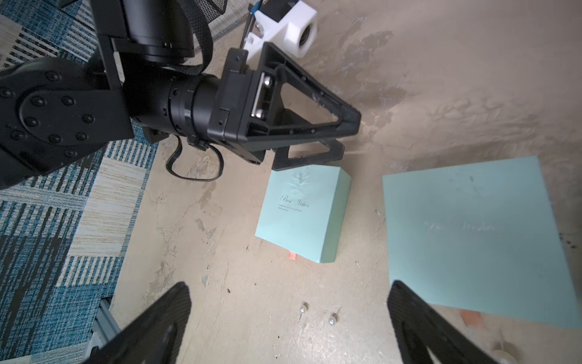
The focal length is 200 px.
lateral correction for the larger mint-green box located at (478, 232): 0.130 meters right
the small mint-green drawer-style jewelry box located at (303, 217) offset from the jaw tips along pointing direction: 0.125 meters
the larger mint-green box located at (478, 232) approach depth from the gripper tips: 0.049 meters
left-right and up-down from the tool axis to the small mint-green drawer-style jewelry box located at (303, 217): 0.017 meters right and 0.049 meters down
